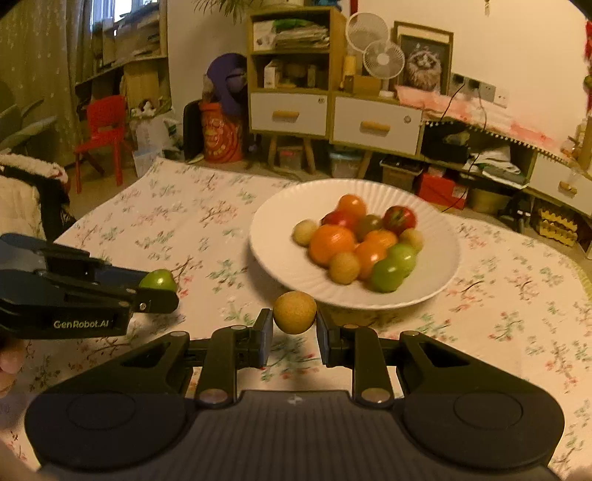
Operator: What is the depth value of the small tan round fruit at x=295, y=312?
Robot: 13.7 cm
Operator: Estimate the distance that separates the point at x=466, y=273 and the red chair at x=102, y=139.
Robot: 173.1 cm
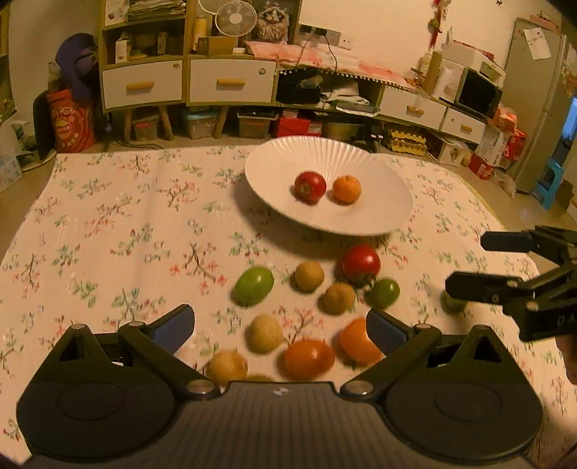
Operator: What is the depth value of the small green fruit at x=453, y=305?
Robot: 23.6 cm
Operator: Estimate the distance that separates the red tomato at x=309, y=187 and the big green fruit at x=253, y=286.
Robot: 14.5 cm
